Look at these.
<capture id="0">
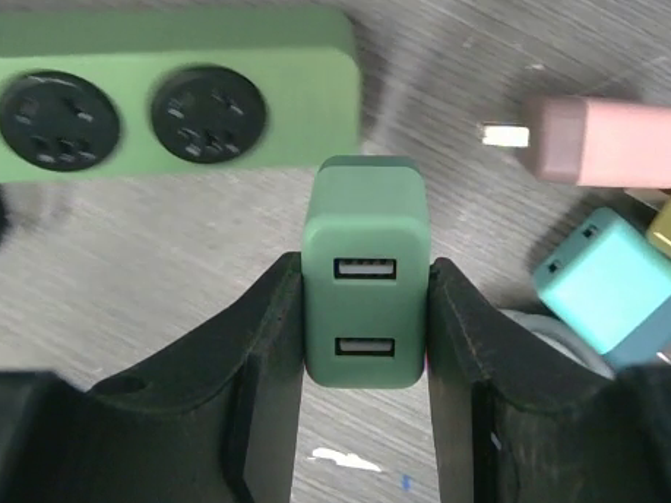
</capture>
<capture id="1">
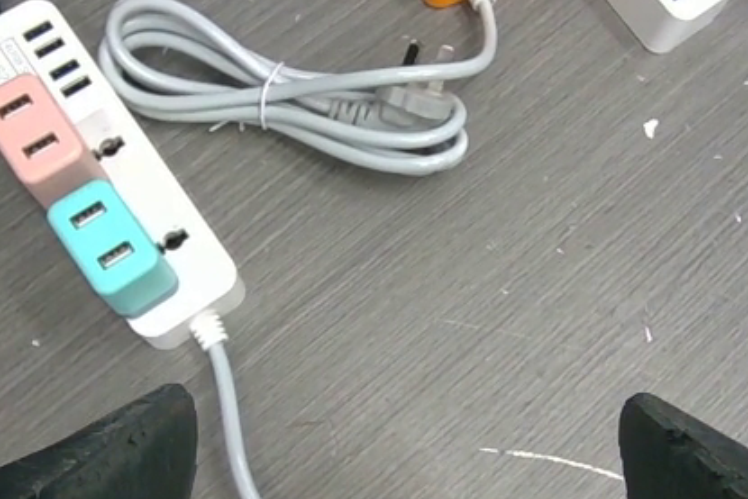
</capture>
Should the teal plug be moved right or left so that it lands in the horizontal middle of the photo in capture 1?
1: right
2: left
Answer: 1
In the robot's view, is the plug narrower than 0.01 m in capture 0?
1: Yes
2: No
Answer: 2
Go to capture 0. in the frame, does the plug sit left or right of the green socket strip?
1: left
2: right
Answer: 2
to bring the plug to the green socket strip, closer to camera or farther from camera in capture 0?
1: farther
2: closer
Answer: 1
